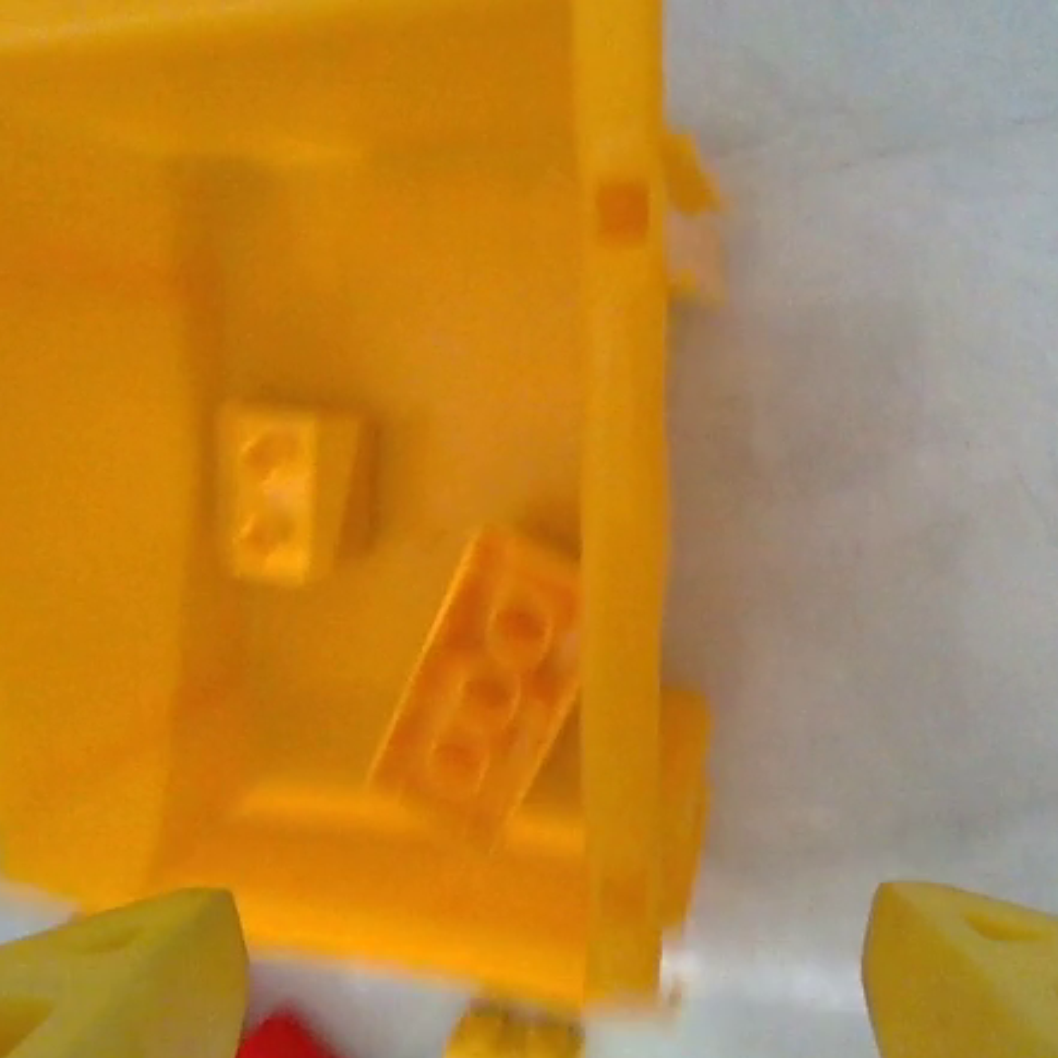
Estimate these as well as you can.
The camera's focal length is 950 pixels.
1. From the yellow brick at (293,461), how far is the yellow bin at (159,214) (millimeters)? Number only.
54
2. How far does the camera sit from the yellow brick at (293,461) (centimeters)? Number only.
18.1
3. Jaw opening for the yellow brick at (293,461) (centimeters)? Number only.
3.0
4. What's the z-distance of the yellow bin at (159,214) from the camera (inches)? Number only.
7.1
